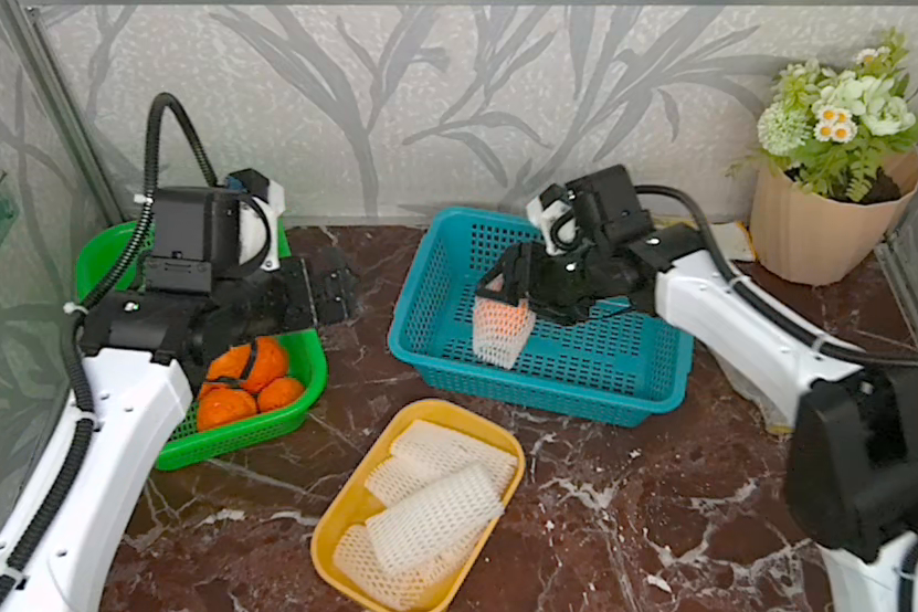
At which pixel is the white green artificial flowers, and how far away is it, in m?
(844, 129), 0.884 m
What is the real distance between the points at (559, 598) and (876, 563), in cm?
37.6
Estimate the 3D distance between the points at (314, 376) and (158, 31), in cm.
48.0
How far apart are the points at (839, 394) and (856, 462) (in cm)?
4.8
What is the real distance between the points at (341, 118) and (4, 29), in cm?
41.6
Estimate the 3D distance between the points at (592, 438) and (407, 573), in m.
0.292
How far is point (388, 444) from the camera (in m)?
0.930
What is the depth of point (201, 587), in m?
0.883
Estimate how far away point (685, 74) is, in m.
1.086
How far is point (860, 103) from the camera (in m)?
0.914
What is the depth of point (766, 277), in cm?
116.1
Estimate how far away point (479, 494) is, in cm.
84.0
